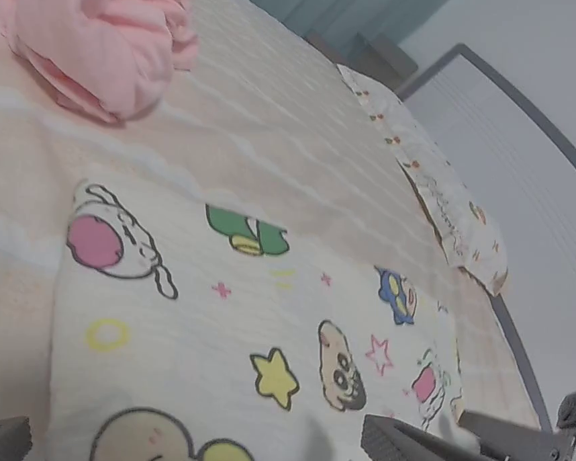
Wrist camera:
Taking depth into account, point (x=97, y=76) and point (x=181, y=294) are 12.2 cm apart.
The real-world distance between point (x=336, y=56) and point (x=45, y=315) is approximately 169.2 cm.
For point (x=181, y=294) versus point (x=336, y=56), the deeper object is point (x=336, y=56).
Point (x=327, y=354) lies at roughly 14.7 cm from the camera.
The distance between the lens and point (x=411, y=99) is 138.3 cm.
